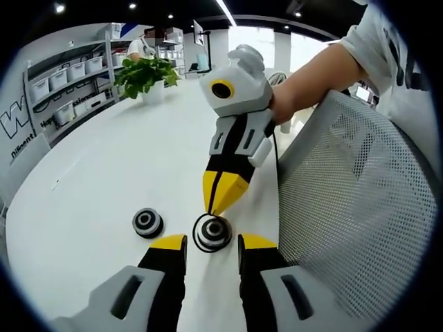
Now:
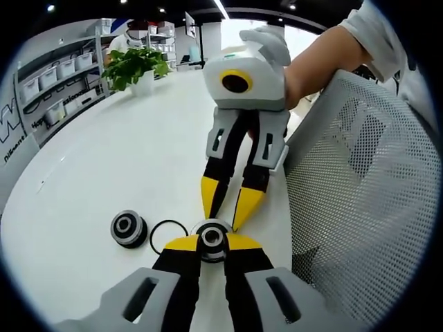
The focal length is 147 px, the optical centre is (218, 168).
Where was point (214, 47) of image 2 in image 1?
[221, 55]
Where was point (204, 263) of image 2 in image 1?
[209, 250]
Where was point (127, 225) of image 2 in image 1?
[147, 219]
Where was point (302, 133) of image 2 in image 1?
[297, 144]
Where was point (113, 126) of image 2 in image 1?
[127, 133]
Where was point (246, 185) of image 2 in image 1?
moved
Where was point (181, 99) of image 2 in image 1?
[191, 109]
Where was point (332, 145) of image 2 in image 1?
[322, 155]
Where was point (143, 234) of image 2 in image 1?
[160, 227]
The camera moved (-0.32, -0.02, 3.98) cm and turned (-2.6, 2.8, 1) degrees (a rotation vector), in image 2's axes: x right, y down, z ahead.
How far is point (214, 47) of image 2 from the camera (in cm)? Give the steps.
Match in image 1: (221, 55)
Lens distortion: too large to triangulate
Depth by eye ≈ 373.6 cm
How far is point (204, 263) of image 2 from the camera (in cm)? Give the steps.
Match in image 1: (209, 250)
Lens distortion: too large to triangulate
Depth by eye ≈ 12.1 cm
